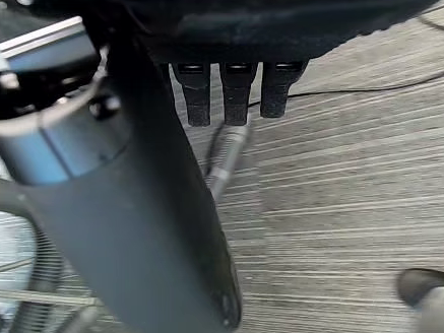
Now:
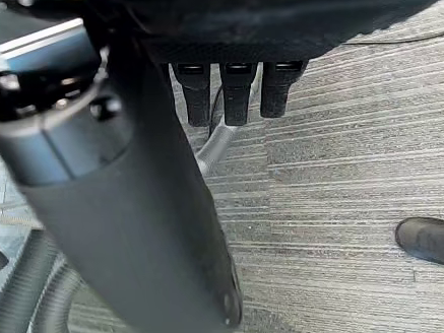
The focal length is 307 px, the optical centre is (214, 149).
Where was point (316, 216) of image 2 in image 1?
[314, 267]
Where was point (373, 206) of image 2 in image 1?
[371, 256]
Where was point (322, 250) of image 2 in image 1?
[322, 303]
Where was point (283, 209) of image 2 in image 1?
[281, 259]
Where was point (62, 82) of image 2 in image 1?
on the gripper
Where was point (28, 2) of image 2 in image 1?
on the gripper
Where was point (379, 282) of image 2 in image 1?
out of view
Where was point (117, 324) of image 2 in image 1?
out of view
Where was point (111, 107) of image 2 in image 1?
on the gripper
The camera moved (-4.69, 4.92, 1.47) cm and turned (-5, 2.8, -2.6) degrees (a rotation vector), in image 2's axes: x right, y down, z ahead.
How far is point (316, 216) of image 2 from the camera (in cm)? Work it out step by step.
In image 1: (314, 267)
Lens distortion: small
With the camera's turn undone = (314, 267) rotated by (5, -2.8, 2.6) degrees = (290, 240)
Shift in x = 290 − 316 = -26 px
Pixels from centre = 290 − 214 = 76 px
Depth = (focal length × move right − pixels from centre × move ahead) ÷ shift = (307 × (-4.69) − 76 × 1.47) ÷ (-26) = (-1439.83 − 111.72) ÷ (-26) = -1551.55 ÷ (-26) = 59.7 cm
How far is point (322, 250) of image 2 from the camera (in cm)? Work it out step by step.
In image 1: (322, 303)
Lens distortion: small
With the camera's turn undone = (322, 303) rotated by (5, -2.8, 2.6) degrees = (296, 273)
Shift in x = 296 − 322 = -26 px
Pixels from centre = 296 − 214 = 82 px
Depth = (focal length × move right − pixels from centre × move ahead) ÷ shift = (307 × (-4.69) − 82 × 1.47) ÷ (-26) = (-1439.83 − 120.54) ÷ (-26) = -1560.37 ÷ (-26) = 60.0 cm
